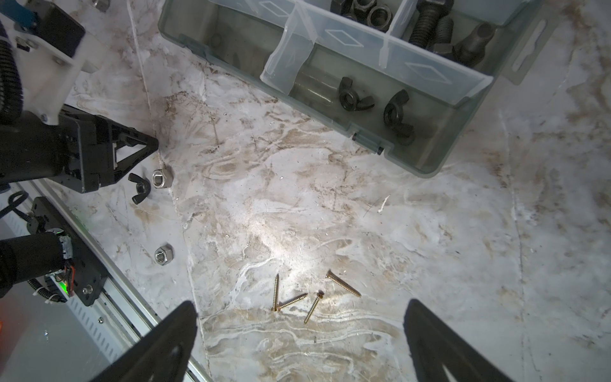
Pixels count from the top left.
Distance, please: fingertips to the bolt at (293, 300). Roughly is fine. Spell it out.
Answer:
six inches
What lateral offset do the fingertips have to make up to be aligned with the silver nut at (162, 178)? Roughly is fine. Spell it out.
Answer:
left seven inches
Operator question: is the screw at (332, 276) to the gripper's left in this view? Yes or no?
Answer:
no
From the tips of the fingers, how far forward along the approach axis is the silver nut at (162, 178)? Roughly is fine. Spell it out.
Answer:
eight inches
